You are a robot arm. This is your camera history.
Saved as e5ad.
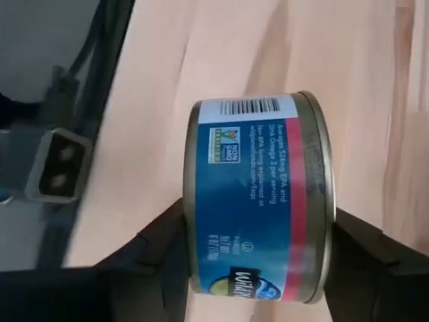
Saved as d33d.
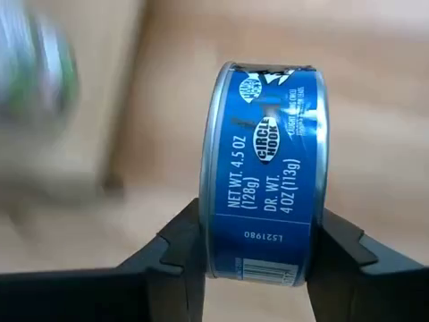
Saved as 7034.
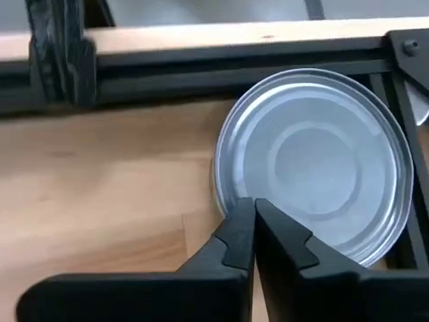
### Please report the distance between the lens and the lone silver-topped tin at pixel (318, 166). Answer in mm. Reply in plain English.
It's about 128 millimetres away.

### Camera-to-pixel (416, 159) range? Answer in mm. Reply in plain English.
Around 145 millimetres.

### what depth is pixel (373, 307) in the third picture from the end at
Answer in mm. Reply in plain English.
It's 63 millimetres away.

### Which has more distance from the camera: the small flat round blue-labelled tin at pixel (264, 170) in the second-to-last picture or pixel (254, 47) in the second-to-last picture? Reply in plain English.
Pixel (254, 47) in the second-to-last picture, by depth.

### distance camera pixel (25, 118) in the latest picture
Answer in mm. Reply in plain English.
139 millimetres, roughly.

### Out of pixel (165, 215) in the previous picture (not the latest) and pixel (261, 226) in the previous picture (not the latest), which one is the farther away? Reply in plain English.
Pixel (165, 215) in the previous picture (not the latest), it's more distant.

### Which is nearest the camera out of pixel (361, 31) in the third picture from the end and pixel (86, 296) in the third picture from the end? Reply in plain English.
Pixel (86, 296) in the third picture from the end is the nearer one.

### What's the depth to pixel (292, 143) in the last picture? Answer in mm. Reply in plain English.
Close to 127 millimetres.

